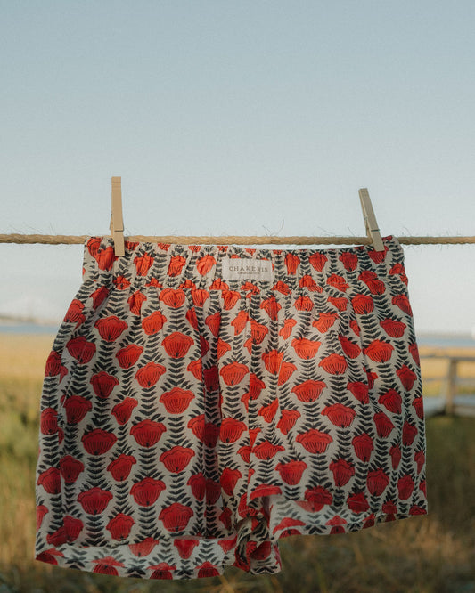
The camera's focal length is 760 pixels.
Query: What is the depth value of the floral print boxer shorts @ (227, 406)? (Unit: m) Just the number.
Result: 0.763
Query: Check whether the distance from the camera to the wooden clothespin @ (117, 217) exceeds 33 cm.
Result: Yep
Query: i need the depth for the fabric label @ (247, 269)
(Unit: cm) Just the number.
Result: 81.1
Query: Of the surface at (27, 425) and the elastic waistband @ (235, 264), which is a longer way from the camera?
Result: surface at (27, 425)
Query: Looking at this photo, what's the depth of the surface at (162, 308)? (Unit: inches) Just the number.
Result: 30.6
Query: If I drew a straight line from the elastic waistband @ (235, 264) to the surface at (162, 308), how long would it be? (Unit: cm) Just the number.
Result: 9.4
